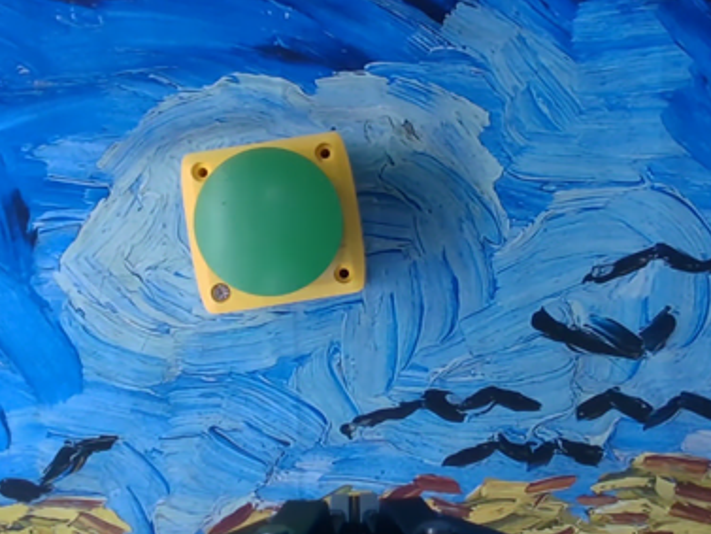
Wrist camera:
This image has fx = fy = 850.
<question>What's the depth to pixel x=417, y=57 in centimeters? Leave out the unit.</question>
<answer>42.9</answer>
<question>how far away is pixel x=613, y=431 from the camera in this shot
[centimeters] Leave out the unit.</question>
<answer>42.5</answer>
<question>What is the distance between the camera and pixel x=29, y=316 in centimeters? Leave out the unit.</question>
<answer>42.8</answer>
<question>Guess how far pixel x=510, y=465 is from the lens. [centimeters] Leave out the unit.</question>
<answer>42.5</answer>
<question>From pixel x=208, y=48, how far is pixel x=593, y=202 in centimeters? Leave out the unit.</question>
<answer>20.8</answer>
<question>How much distance lies between pixel x=510, y=465 and pixel x=417, y=57, point to point in centimeters? Leave out the unit.</question>
<answer>21.0</answer>
